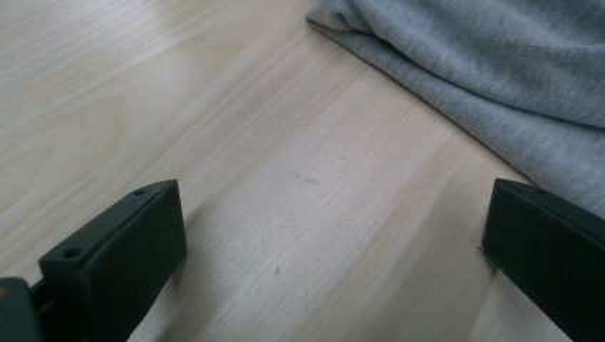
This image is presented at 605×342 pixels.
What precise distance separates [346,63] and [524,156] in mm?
75

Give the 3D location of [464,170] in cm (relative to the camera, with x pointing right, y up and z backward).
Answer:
(5.8, 0.0, -11.0)

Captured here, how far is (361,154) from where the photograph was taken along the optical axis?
0.11 meters

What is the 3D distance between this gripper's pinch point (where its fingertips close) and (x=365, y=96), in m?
0.04

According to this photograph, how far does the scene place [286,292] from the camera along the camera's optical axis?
3.62 inches

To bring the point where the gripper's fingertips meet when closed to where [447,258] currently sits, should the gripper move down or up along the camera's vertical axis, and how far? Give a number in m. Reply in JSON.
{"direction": "down", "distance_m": 0.020}

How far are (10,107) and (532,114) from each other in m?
0.20

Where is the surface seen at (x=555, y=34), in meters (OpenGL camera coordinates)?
(0.084, 0.045, -0.102)

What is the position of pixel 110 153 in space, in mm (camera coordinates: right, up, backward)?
(-70, 7, -112)

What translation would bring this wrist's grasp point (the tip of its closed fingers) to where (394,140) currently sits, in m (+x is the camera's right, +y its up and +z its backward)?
(0.025, 0.019, -0.002)

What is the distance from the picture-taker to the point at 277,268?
0.10 metres

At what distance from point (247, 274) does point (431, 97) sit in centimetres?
9.1

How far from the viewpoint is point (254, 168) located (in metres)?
0.11

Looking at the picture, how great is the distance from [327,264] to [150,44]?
12.1 centimetres

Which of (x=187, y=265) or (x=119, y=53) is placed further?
(x=119, y=53)

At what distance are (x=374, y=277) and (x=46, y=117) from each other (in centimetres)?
13.5

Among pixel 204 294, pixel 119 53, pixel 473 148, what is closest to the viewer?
pixel 204 294

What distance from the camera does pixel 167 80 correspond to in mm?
128

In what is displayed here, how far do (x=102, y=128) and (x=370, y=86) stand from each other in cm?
10.6

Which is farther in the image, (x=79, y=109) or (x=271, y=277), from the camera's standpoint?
(x=79, y=109)

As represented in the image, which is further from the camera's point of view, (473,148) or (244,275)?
(473,148)

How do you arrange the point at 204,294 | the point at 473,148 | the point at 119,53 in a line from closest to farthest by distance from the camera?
the point at 204,294 → the point at 473,148 → the point at 119,53

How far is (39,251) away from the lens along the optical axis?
97mm

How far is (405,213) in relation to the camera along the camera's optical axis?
103 millimetres

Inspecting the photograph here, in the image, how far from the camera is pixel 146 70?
0.426 feet

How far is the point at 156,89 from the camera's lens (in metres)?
0.13

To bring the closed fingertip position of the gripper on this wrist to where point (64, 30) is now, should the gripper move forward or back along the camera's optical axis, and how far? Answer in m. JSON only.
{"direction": "forward", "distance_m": 0.027}
